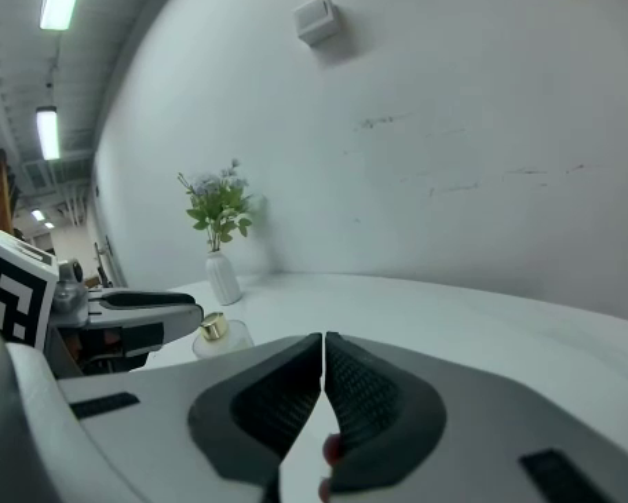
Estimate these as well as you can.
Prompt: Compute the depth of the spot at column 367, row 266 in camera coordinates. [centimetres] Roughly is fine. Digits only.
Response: 45

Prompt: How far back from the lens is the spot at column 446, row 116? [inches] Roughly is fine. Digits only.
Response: 11

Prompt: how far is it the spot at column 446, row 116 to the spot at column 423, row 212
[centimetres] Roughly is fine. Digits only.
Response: 18

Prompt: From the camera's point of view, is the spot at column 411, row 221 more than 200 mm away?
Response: yes

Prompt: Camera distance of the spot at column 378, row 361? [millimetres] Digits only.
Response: 83

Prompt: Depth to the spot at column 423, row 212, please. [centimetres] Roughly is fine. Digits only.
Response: 35

